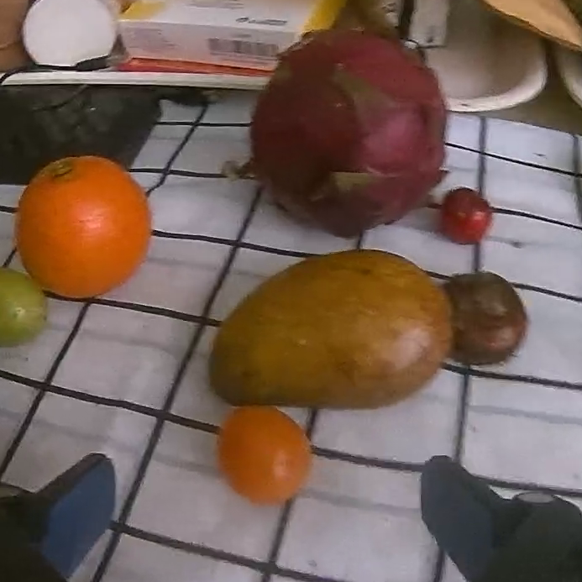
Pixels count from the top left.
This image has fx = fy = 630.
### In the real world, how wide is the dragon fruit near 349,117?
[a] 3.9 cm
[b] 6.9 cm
b

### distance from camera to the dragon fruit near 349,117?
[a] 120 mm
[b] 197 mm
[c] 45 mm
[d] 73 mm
b

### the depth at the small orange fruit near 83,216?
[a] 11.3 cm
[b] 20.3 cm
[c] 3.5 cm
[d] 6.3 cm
b

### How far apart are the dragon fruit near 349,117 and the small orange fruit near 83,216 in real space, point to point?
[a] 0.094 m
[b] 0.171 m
a

